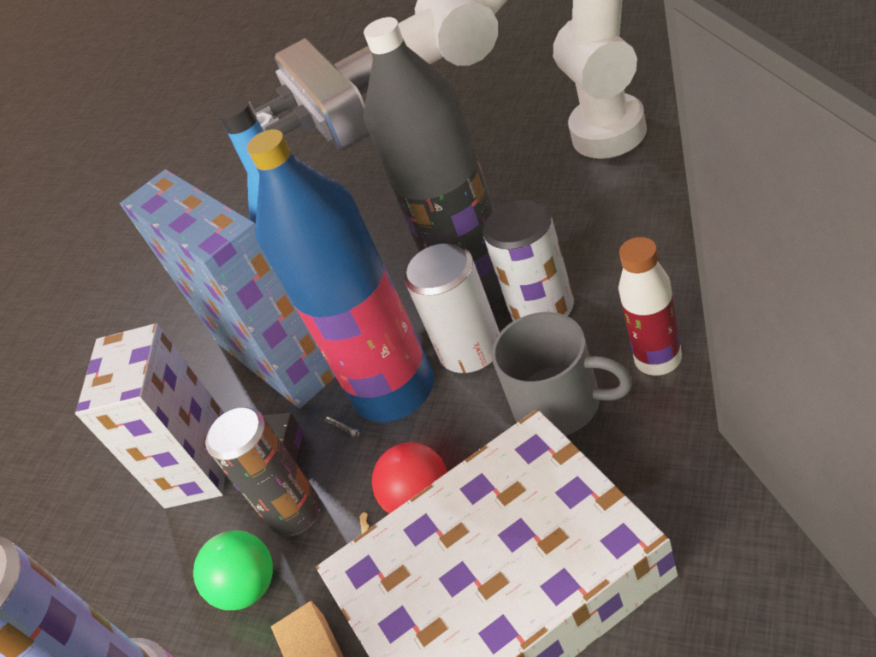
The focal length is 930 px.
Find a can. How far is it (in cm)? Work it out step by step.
Position in the image: (263, 470)
Edges: (240, 491), (288, 452)
Apparent size = √((288 - 240)² + (491 - 452)²) = 62 px
Physical size ≈ 5.1 cm
Distance from the camera = focal length · physical size / apparent size = 930 · 5.1 / 62 = 76.5 cm
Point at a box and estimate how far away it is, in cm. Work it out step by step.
Position in the image: (152, 415)
Edges: (96, 341), (213, 496)
Apparent size = √((213 - 96)² + (496 - 341)²) = 194 px
Physical size ≈ 18.5 cm
Distance from the camera = focal length · physical size / apparent size = 930 · 18.5 / 194 = 88.7 cm
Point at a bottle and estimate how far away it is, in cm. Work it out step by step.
Position in the image: (648, 308)
Edges: (624, 310), (672, 302)
Apparent size = √((672 - 624)² + (310 - 302)²) = 49 px
Physical size ≈ 4.1 cm
Distance from the camera = focal length · physical size / apparent size = 930 · 4.1 / 49 = 77.8 cm
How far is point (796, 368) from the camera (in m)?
0.48
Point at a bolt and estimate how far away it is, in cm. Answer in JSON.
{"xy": [344, 427], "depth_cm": 91.2}
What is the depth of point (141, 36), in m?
1.70
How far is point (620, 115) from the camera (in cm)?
106.3
